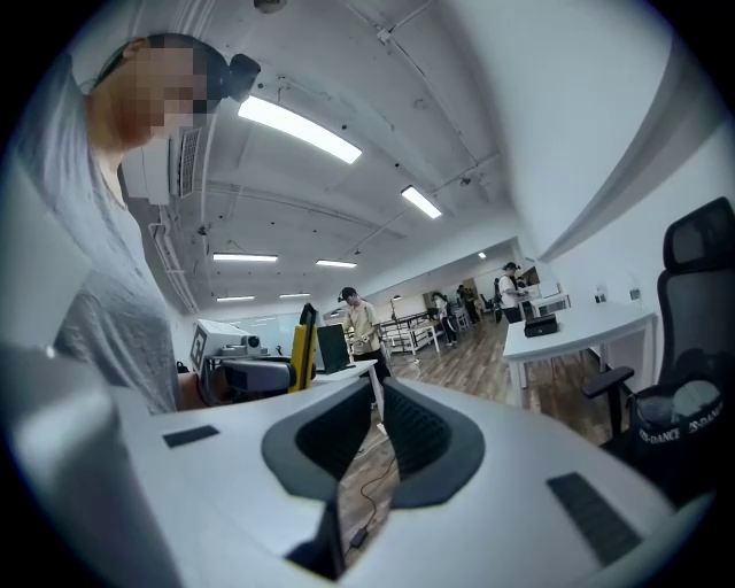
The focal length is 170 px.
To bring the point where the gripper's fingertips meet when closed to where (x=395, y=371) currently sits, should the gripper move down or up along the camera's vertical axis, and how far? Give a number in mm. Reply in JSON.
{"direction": "down", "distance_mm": 1641}

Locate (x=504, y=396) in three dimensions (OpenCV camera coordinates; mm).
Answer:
(1470, 1150, 1497)

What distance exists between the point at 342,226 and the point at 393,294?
10.054 ft

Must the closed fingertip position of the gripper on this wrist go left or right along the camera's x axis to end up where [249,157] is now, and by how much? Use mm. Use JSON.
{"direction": "left", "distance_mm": 1631}

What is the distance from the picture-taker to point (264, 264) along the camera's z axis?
4.99 meters

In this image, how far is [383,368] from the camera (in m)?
2.29

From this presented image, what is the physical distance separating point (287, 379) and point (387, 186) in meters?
3.44

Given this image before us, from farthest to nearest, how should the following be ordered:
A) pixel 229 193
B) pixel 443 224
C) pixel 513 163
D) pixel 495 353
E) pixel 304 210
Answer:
pixel 443 224, pixel 304 210, pixel 495 353, pixel 229 193, pixel 513 163

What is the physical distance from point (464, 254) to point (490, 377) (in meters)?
2.88

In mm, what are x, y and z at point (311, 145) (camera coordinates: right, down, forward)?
(-807, -1956, 1793)

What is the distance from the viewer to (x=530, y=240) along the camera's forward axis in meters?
2.76

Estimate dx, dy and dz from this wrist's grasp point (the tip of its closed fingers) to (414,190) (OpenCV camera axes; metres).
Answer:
(0.594, -1.559, 2.149)

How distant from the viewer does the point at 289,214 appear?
316.4 cm

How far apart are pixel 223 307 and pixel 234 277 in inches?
44.48

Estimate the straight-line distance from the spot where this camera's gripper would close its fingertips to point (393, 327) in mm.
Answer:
5302

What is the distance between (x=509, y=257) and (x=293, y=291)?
25.926ft

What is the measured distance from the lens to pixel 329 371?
1.65m

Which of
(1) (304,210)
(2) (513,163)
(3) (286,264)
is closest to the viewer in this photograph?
(2) (513,163)

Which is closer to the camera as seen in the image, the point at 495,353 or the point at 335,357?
the point at 335,357

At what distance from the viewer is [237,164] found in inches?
65.53

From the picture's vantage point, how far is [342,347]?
1844 mm

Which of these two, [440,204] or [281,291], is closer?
[440,204]

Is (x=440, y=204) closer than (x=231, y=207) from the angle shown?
No

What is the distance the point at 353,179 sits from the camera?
2.57 meters

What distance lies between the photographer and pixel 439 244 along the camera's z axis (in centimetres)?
431.1

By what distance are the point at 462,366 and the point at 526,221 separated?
289.2 cm

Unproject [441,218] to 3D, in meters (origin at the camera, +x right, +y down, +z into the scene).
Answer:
(1.803, -1.995, 4.206)
